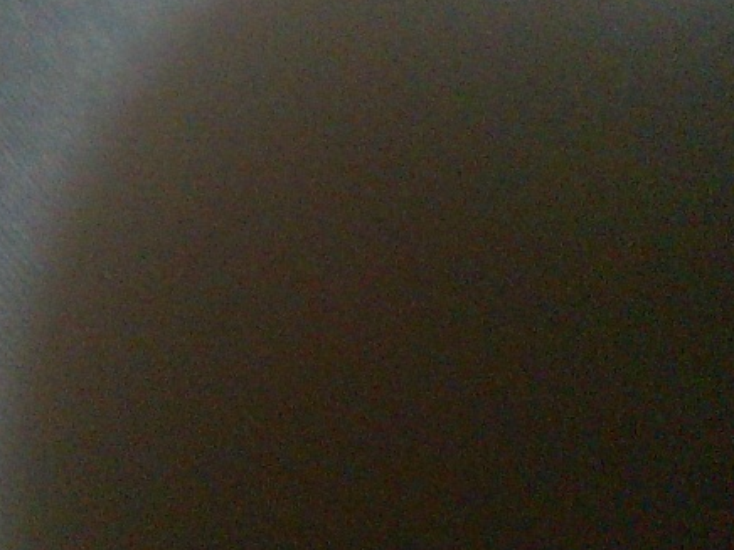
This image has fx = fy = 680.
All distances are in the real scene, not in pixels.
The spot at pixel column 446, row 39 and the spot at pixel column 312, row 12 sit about 5 cm from each other.
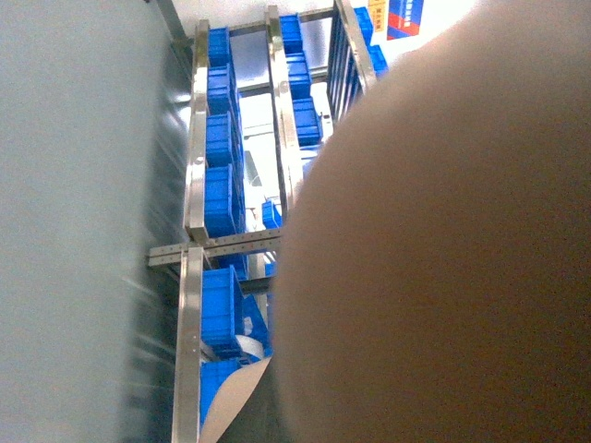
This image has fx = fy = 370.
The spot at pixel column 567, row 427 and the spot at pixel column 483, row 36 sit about 5 cm from each other.
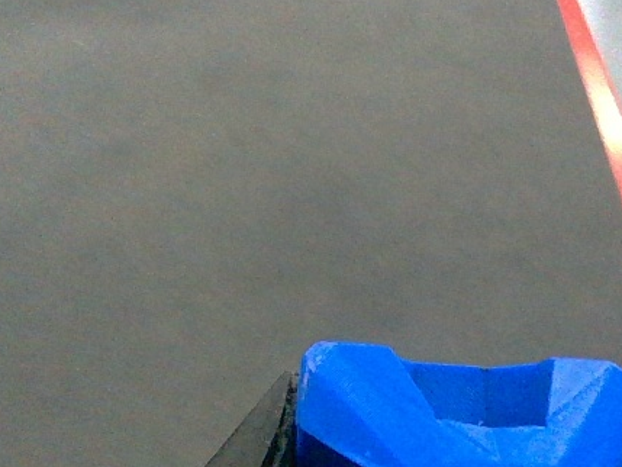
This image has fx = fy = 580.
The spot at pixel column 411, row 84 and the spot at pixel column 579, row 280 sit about 33 cm from each other.
